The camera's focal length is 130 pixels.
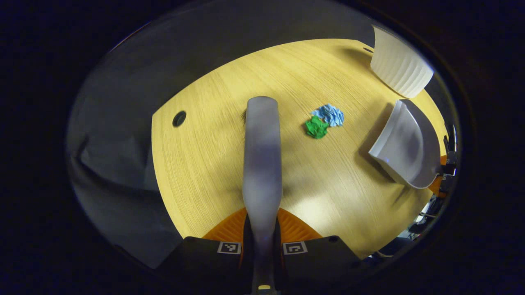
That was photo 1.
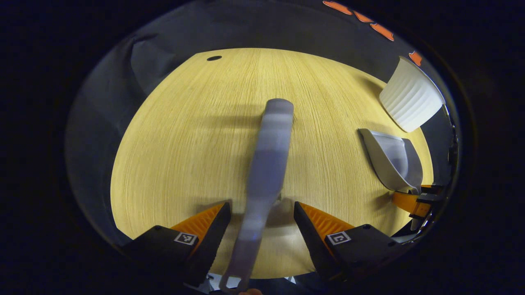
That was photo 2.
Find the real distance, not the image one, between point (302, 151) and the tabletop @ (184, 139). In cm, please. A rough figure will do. 20 centimeters
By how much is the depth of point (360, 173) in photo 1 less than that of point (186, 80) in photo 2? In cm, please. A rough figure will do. 9 centimeters
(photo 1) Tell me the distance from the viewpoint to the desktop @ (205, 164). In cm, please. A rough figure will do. 25 centimeters
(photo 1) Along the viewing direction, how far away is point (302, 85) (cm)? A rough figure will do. 26 centimeters
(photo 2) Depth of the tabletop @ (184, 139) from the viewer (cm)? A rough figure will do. 19 centimeters
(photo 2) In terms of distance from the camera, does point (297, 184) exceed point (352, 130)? nope
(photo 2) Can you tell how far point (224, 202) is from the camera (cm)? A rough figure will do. 15 centimeters
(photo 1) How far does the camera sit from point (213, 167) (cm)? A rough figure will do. 25 centimeters
